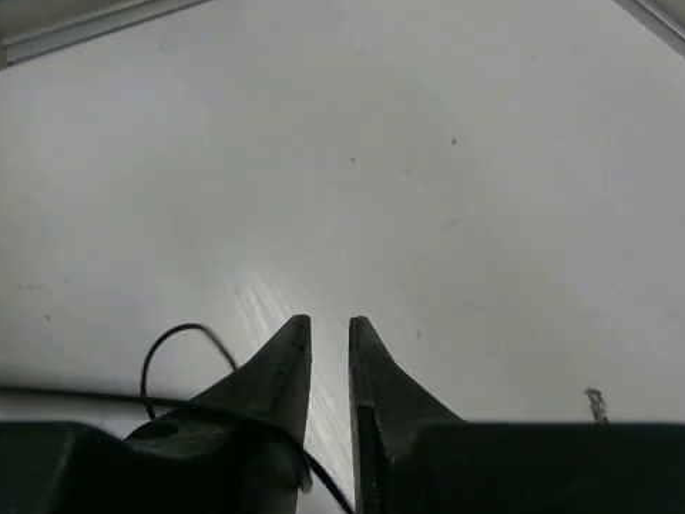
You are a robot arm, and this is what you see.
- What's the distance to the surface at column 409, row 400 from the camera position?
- Roughly 3.5 in.
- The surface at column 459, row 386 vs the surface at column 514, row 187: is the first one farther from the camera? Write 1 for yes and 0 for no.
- 0
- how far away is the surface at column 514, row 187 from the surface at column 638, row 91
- Roughly 7.0 in.
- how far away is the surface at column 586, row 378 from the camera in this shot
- Roughly 15.2 in.
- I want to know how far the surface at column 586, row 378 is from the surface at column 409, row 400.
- Roughly 13.6 in.
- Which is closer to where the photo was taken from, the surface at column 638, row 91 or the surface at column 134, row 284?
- The surface at column 134, row 284.
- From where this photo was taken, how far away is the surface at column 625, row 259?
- Roughly 17.1 in.
